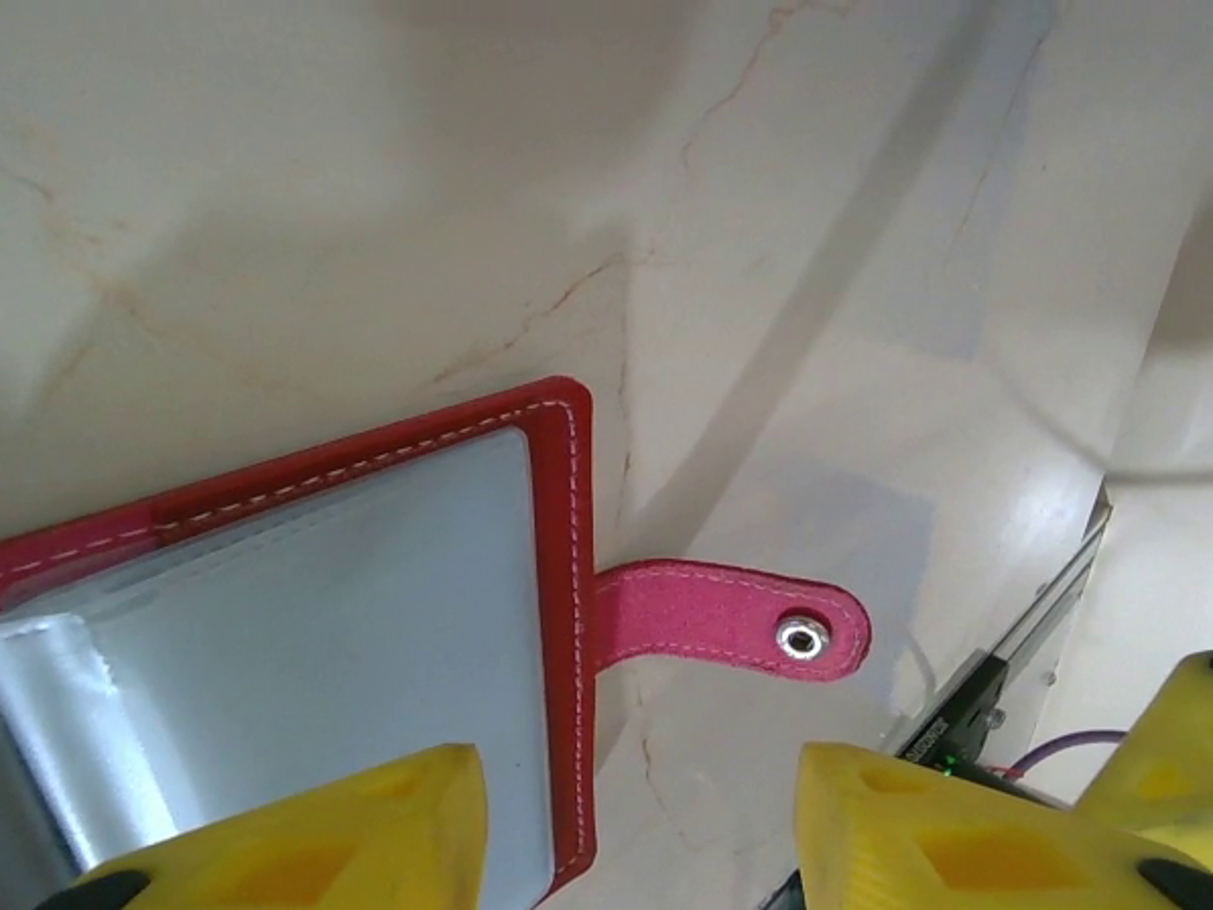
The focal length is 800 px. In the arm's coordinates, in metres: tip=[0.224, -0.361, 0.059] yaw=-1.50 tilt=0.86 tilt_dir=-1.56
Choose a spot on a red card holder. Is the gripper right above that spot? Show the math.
Red card holder: pixel (773, 624)
Where the gripper would land: (472, 670)
Offset right in the picture ≈ 0.052 m
Offset up in the picture ≈ -0.015 m (as if seen from straight overhead; perspective puts the point's pixel above the landing spot)
Picture right, in the arm's axes = (cos(yaw), sin(yaw)) = (cos(-1.50), sin(-1.50)) = (0.071, -0.997)
Picture up, in the arm's axes = (-sin(yaw), cos(yaw)) = (0.997, 0.071)
Move = offset right × picture right + offset up × picture up = 0.052 × (0.071, -0.997) + (-0.015) × (0.997, 0.071) = (-0.011, -0.053) m
Target = tip + move = (0.224, -0.361) + (-0.011, -0.053) = (0.213, -0.414) m
Length of the move = √((-0.011)² + (-0.053)²) = 0.054 m
Lined up (within 0.02 m)? 0.054 ≥ 0.02, so no
